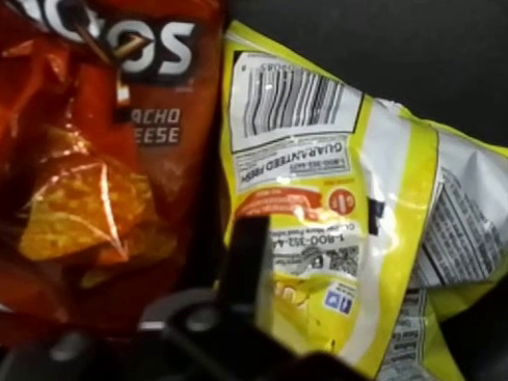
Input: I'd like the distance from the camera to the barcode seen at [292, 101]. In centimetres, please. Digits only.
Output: 23.2
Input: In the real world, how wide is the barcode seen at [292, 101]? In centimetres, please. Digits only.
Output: 3.1
